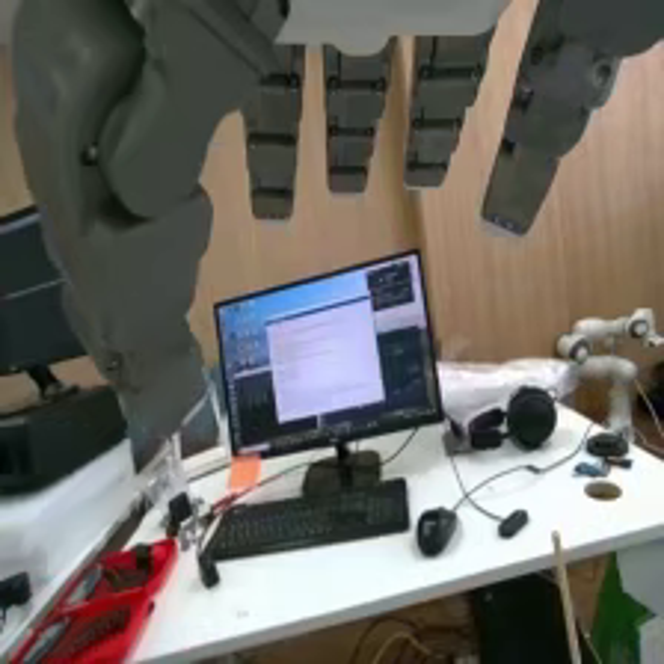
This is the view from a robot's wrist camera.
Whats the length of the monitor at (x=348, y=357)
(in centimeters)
Roughly 52.4 centimeters at its longest.
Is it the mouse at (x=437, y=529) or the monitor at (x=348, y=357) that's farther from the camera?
That would be the monitor.
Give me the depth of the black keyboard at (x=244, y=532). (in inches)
Depth: 34.9 inches.
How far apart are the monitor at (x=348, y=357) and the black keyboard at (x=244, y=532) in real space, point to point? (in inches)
15.2 inches or so.
